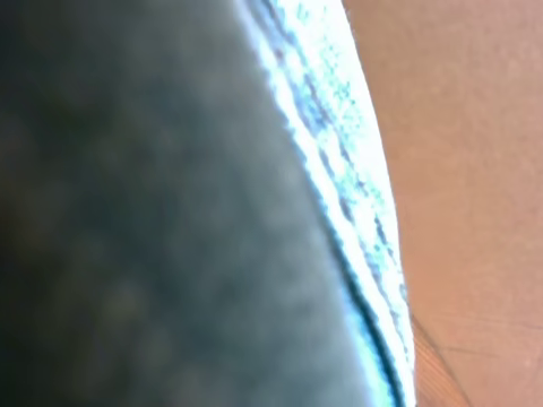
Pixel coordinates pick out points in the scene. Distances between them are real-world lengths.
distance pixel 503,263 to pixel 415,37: 0.25 meters.
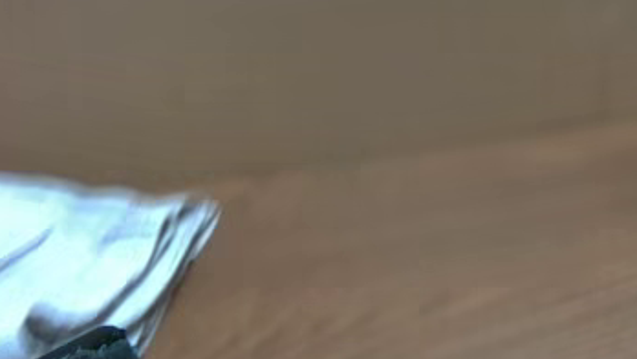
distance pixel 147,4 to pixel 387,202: 0.29 meters.
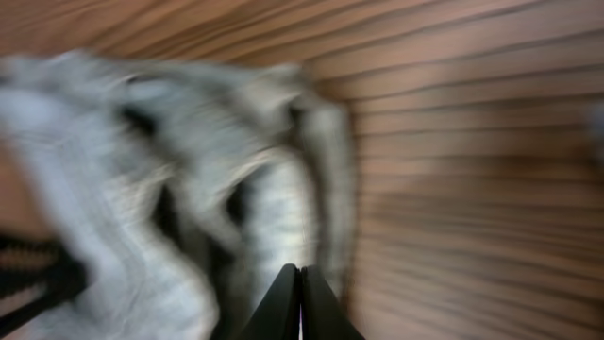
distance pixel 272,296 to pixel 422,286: 0.09 meters.
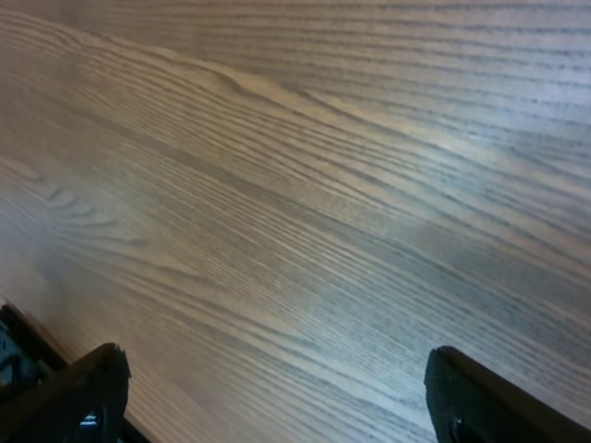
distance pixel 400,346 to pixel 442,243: 0.07 meters.
